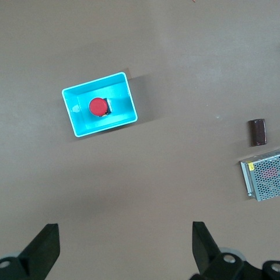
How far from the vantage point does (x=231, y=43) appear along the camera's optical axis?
529 millimetres

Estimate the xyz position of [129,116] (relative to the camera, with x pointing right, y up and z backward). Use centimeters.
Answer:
(-2.7, 5.7, -55.9)

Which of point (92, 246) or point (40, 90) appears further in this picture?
point (92, 246)

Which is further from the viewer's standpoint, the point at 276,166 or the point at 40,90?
the point at 40,90

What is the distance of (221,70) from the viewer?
0.538m

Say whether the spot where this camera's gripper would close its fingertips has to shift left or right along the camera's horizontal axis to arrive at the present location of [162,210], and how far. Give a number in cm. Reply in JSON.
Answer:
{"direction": "right", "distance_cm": 6.8}

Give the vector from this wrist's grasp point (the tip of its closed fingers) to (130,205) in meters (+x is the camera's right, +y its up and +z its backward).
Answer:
(-0.016, -0.106, -0.425)

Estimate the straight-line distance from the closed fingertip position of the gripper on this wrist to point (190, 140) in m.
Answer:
0.424

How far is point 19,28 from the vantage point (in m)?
0.545

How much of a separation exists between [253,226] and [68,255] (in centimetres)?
50.3

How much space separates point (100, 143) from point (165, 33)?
30.6cm

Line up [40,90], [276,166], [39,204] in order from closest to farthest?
[276,166] → [40,90] → [39,204]

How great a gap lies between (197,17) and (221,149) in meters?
0.317

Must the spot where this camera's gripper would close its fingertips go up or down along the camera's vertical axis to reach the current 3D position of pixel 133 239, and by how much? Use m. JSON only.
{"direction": "down", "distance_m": 0.200}

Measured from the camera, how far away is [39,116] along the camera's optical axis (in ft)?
1.869

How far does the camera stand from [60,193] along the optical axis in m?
0.592

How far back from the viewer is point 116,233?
600 mm

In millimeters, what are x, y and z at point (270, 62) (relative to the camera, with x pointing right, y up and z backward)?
(310, 183, -531)

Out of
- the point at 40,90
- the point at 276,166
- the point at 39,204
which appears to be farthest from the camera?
the point at 39,204

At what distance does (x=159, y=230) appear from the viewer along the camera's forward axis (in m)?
0.594

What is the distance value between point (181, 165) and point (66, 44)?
40.9 cm

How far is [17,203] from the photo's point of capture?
23.65 inches

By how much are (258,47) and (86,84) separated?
16.07 inches

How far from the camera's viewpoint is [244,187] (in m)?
0.570

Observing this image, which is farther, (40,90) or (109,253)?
(109,253)

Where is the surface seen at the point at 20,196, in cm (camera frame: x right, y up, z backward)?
(-31.8, -15.2, -59.8)

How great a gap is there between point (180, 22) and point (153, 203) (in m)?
0.447
